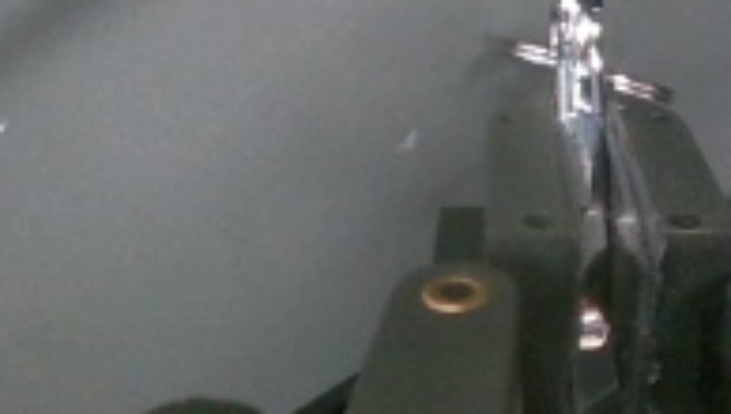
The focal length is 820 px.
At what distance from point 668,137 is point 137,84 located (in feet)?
0.286

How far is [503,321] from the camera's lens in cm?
7.0

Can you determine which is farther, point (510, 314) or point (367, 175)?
point (367, 175)

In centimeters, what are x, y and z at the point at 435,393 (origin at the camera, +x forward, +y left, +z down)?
(6.3, -0.5, 1.4)

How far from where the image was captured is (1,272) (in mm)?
146

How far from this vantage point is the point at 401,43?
0.443 feet

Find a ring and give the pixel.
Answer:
[574, 47]

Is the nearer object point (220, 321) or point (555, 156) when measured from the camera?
point (555, 156)

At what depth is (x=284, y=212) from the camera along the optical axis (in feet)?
0.463

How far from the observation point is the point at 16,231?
14.5cm

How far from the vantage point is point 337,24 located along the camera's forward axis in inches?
5.32

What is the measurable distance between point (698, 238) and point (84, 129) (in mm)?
102

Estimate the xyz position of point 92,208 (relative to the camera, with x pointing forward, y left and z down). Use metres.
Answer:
(0.143, 0.044, 0.000)

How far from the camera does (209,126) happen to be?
0.140 m

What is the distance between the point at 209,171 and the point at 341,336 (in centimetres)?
3.5

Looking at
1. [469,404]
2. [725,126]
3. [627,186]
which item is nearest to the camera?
[469,404]

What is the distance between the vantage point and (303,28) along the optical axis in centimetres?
13.6
